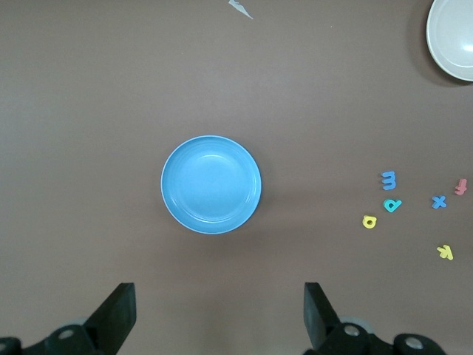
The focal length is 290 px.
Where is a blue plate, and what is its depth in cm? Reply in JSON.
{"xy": [211, 177], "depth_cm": 58.0}
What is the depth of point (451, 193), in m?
0.579
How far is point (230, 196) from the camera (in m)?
0.583
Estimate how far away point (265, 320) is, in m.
0.634
